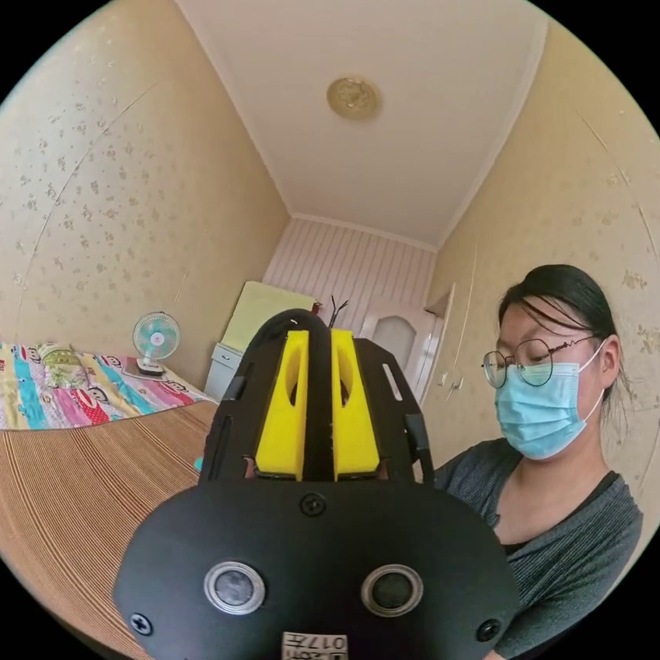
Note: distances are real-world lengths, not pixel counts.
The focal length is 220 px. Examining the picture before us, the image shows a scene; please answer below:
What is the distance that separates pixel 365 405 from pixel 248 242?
2554 millimetres

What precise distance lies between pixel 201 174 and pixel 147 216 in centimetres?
58.4

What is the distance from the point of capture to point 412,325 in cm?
260.9

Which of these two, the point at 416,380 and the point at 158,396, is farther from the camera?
the point at 416,380

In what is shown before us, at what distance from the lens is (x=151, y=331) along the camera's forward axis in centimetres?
116.7

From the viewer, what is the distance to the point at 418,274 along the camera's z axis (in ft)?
8.820

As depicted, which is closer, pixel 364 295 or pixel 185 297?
pixel 185 297

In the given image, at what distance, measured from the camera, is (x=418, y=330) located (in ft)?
8.507

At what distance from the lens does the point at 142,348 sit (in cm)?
115.4

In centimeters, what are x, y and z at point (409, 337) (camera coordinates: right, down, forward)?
(96.9, 9.5, 258.9)

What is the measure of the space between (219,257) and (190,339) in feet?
2.728

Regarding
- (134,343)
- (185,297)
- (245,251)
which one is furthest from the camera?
(245,251)

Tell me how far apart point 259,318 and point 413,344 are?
1.835 m

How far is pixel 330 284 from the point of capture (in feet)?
8.984

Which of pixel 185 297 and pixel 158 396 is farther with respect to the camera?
pixel 185 297

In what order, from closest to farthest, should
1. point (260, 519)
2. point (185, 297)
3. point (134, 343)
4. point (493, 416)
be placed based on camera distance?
point (260, 519) → point (493, 416) → point (134, 343) → point (185, 297)

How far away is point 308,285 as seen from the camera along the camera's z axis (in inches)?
108.38

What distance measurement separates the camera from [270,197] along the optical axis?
2310 mm

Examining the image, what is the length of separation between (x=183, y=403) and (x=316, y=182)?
2.421 m

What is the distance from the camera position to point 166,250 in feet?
4.296

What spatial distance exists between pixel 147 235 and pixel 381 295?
2.472 m

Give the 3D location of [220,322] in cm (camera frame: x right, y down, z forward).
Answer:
(-119.3, -8.5, 221.7)

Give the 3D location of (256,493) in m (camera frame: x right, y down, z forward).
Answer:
(-0.019, 0.043, 0.046)
